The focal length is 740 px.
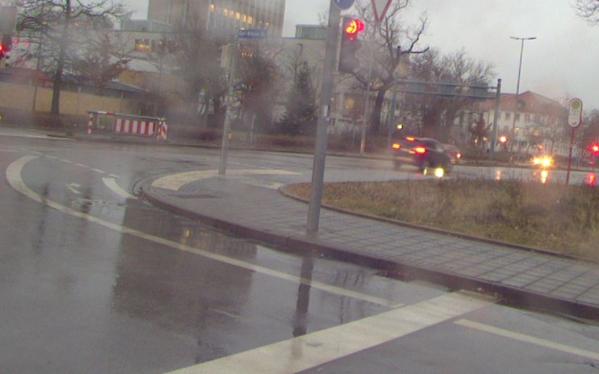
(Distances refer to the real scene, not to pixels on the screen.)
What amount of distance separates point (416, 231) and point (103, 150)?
21.3 meters

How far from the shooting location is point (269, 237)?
10.7m

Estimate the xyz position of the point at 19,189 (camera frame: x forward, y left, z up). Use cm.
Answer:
(1283, 472, -3)

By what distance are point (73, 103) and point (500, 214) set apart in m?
60.4

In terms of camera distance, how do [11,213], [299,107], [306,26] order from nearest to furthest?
1. [11,213]
2. [306,26]
3. [299,107]

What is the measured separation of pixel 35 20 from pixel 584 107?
40.4 m

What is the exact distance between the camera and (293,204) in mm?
14075

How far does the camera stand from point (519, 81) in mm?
71115

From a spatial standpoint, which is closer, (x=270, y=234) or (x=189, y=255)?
(x=189, y=255)

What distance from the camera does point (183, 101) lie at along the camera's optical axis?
80.3 metres

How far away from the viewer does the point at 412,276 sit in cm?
917

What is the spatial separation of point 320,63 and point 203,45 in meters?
58.6

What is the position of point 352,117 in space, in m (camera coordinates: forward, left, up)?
(67.63, -4.91, 6.21)

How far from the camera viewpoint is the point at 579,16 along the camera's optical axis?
963 inches

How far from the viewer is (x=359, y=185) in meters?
17.7

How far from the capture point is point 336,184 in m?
17.5

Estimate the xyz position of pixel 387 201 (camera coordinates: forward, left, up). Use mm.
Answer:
(14962, -1797, -279)

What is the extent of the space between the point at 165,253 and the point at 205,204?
4.28 metres

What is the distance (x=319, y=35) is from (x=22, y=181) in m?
6.48

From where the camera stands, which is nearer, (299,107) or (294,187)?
(294,187)

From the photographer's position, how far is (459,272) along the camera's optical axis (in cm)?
908

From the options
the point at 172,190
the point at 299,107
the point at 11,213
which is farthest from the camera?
the point at 299,107

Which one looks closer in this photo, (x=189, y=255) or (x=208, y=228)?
(x=189, y=255)
